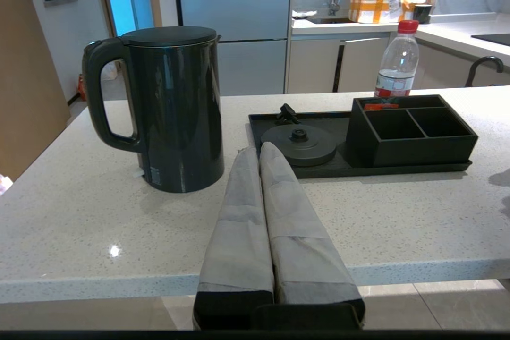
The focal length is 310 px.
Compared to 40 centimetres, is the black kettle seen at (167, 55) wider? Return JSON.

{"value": false}

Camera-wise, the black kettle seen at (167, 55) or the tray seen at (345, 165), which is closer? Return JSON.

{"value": "black kettle"}

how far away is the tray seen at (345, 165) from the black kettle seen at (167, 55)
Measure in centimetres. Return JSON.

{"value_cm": 35.5}

